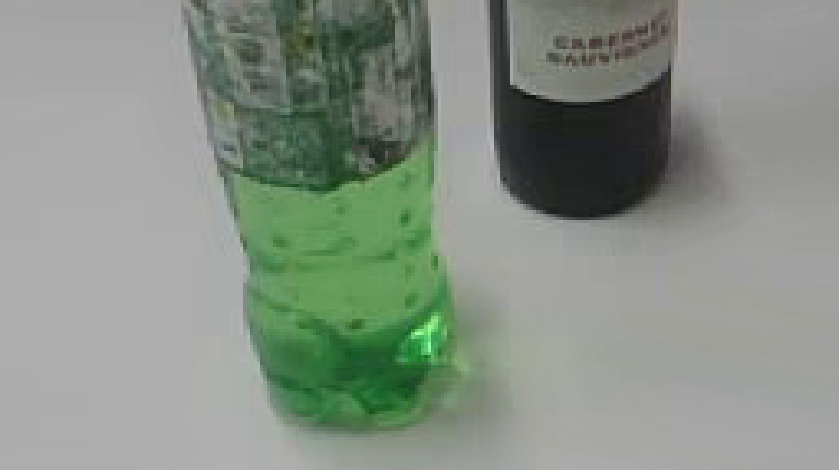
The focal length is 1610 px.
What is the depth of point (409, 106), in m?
0.416
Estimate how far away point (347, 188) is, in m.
0.422
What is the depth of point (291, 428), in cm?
49.7
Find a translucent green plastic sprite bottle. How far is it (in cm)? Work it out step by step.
Position in the image: (301, 73)
Edges: (192, 61), (428, 42)
Span in pixels = √((428 − 192)² + (61 − 42)²) = 237 px
Real span ≈ 5.9 cm
Distance from the camera = focal length × real span / span in pixels = 1610 × 5.9 / 237 = 40.1 cm
